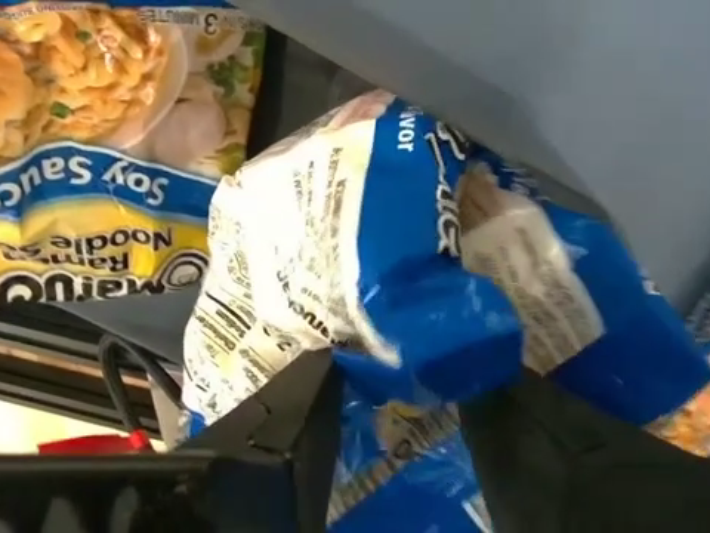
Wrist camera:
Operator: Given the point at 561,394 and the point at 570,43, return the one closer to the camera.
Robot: The point at 561,394.
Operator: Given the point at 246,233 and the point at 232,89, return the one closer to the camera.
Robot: The point at 246,233.
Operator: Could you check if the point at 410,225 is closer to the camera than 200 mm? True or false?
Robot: True.
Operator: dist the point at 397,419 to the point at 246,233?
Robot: 52 mm.
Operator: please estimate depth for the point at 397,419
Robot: 97 mm.
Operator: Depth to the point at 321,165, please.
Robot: 93 mm.
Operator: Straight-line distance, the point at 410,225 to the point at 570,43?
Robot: 104 mm.
